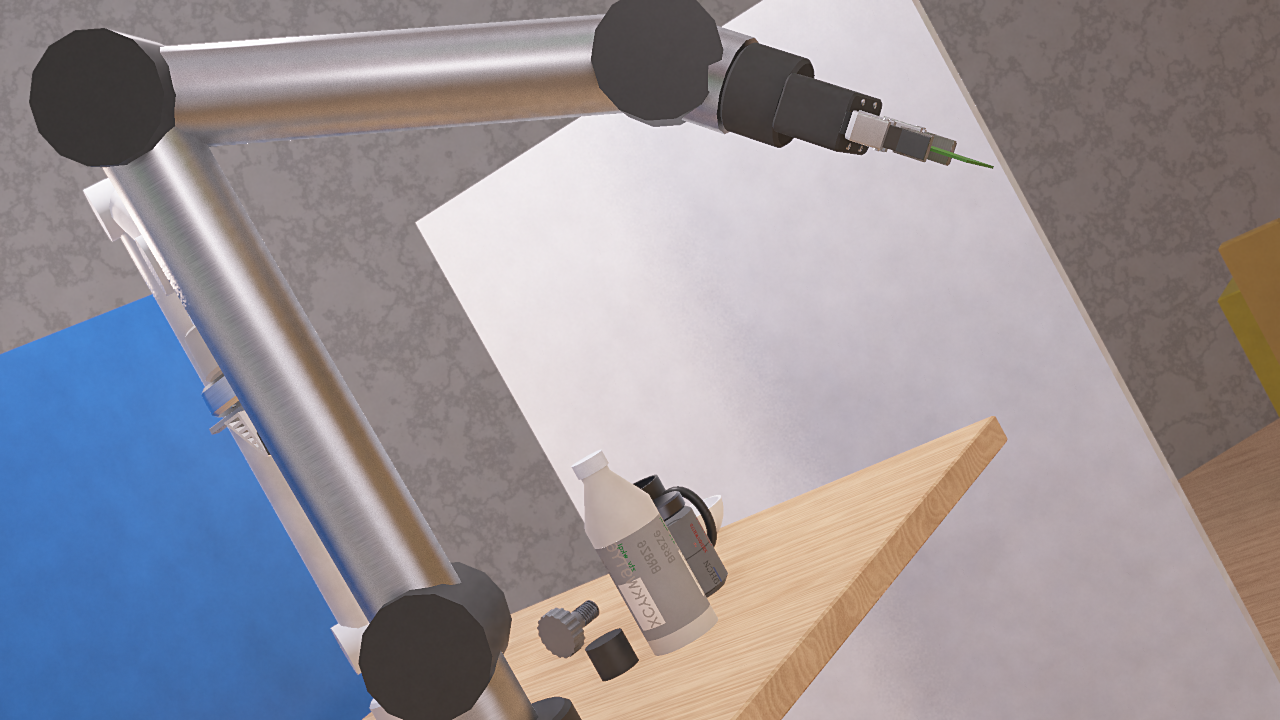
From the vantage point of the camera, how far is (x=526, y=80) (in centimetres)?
124.2

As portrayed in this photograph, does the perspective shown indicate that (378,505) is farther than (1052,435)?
No

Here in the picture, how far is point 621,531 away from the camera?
54.62 inches

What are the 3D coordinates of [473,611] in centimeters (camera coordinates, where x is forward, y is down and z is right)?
(121.7, 18.7, -12.4)

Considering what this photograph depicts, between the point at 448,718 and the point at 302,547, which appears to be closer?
the point at 448,718

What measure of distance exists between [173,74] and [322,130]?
115 mm

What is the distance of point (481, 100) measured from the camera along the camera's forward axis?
124.5cm

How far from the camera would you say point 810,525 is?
1.59 meters

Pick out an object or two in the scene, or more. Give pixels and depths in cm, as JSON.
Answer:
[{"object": "cylinder", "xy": [611, 654], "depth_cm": 141.6}, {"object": "bolt", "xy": [566, 628], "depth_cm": 158.1}]

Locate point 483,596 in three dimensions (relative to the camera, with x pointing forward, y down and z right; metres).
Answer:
(1.264, 0.182, -0.121)

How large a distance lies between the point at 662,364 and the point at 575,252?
0.619 ft

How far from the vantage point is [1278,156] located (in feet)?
14.35

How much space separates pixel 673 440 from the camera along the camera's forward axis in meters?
2.20

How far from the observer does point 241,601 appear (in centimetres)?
192.2

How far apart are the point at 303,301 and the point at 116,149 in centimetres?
282.9

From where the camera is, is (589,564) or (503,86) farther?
(589,564)

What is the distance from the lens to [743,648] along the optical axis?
1286mm

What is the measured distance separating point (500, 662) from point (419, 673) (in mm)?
70
